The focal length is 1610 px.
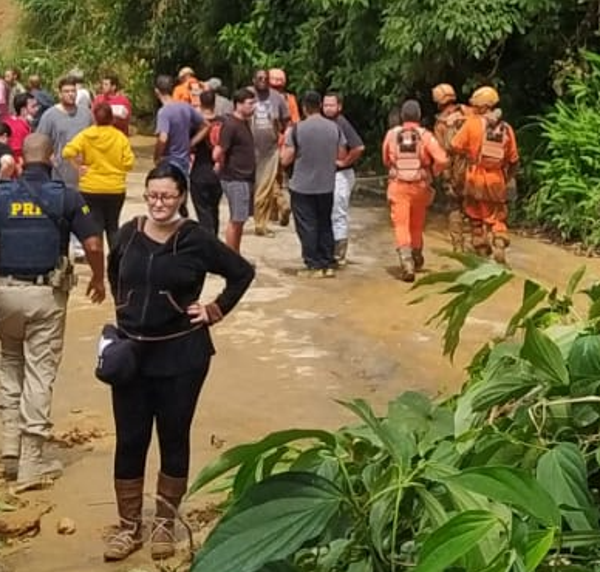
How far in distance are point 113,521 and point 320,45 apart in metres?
15.0

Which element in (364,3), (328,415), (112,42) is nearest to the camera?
(328,415)

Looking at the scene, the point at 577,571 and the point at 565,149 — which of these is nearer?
the point at 577,571

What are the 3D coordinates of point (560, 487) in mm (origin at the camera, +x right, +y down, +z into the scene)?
(416, 322, 2571)

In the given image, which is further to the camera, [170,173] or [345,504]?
[170,173]

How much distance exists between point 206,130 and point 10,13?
26977mm

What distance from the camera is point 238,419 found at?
9706 mm

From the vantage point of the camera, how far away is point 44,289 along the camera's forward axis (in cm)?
822

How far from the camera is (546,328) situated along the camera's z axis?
345 centimetres

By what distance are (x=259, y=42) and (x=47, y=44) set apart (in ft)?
37.3

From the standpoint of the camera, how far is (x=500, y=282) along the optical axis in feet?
10.3

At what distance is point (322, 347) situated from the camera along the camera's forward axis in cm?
1179

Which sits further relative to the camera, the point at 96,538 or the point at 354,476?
the point at 96,538

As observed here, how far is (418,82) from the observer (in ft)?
62.3

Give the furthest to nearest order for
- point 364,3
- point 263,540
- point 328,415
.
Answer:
point 364,3 > point 328,415 > point 263,540

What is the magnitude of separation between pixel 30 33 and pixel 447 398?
33.5 m

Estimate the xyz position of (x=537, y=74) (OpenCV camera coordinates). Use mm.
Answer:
(2745, -2441, 18574)

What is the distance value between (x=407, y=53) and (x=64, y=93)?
5046 mm

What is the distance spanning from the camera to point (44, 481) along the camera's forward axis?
8420 mm

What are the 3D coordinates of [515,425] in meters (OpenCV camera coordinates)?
(0.40, 0.26, 2.96)

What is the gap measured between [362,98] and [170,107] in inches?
288

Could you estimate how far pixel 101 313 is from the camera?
12.6 m

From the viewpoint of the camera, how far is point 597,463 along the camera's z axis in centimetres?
289
